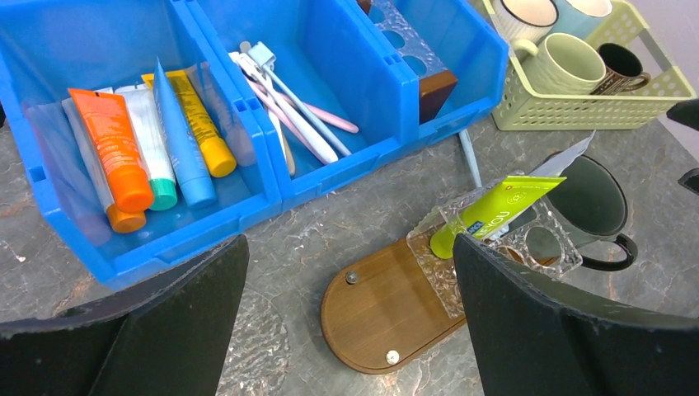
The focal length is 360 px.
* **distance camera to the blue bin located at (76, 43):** 32.6 cm.
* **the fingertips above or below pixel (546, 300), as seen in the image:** Above.
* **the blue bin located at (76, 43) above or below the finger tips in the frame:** Above.
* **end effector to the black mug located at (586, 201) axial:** 15.1 cm.
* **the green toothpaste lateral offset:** Right by 11.0 cm.
